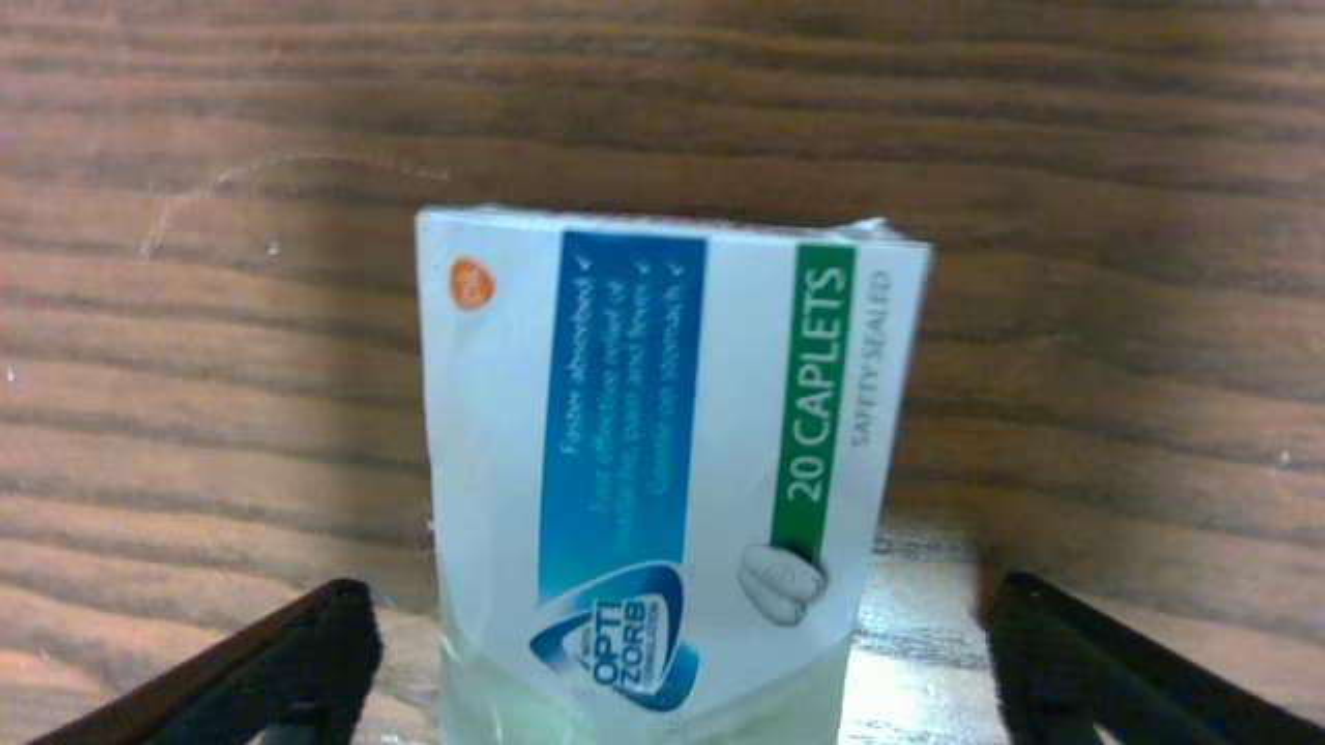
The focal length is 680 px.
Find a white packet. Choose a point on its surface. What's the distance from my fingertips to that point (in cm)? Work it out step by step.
Where the fingertips would meet: at (660, 612), depth: about 9.5 cm
White packet: at (665, 354), depth: about 6.5 cm
Forward = object depth - fingertip depth = 6.5 - 9.5 = -3.0 cm
Right of the fingertips: about 0.1 cm
Down from the fingertips: about -3.6 cm
Straight-line distance = sqrt(forward^2 + right^2 + down^2) = sqrt((-3.0)^2 + 0.1^2 + (-3.6)^2) = 4.7 cm
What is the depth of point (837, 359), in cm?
6.4
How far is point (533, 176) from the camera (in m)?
0.092
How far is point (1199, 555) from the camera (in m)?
0.094
